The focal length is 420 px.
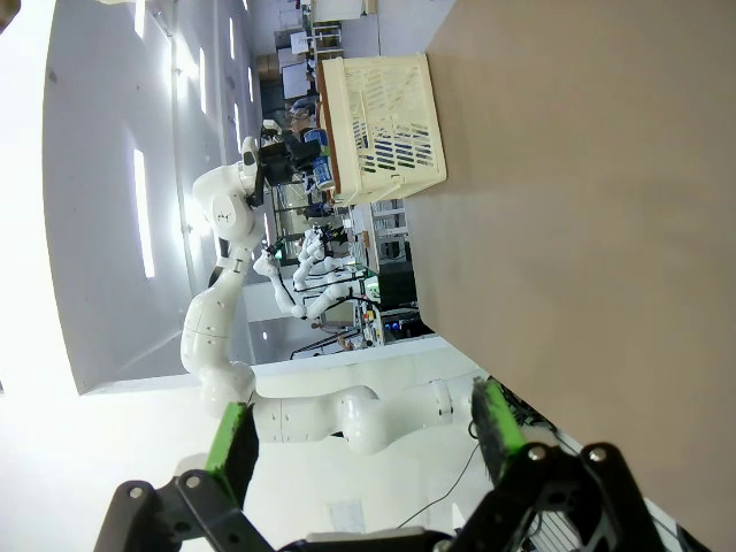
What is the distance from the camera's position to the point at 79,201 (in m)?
2.069

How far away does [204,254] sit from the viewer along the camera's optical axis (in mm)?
4535

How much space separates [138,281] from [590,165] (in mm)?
3166

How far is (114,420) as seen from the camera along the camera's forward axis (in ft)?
6.058

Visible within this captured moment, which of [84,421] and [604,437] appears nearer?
[604,437]

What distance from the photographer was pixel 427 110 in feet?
2.303

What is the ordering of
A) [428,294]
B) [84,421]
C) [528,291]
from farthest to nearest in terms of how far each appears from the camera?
1. [84,421]
2. [428,294]
3. [528,291]

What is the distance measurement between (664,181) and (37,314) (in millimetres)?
2541

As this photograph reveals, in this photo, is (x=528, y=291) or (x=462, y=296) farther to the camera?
(x=462, y=296)

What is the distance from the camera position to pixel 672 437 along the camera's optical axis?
0.254 m

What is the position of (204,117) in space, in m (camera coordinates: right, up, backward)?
(-2.107, 2.122, -4.716)

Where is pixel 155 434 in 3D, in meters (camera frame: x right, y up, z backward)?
(-1.111, -0.792, -1.859)

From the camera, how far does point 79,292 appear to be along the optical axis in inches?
79.00

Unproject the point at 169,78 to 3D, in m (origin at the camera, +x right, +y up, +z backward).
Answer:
(-2.116, 2.177, -3.660)

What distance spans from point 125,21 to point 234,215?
10.395ft

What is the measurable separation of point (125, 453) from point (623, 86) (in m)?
2.494

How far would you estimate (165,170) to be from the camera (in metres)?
3.550

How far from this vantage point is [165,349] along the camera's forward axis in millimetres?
3109

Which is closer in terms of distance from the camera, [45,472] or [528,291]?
[528,291]

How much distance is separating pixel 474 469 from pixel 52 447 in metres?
2.460

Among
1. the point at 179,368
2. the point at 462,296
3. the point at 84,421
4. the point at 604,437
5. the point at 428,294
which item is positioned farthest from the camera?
the point at 179,368

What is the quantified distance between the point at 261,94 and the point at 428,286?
5926 mm

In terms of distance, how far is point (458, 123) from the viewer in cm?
62.3
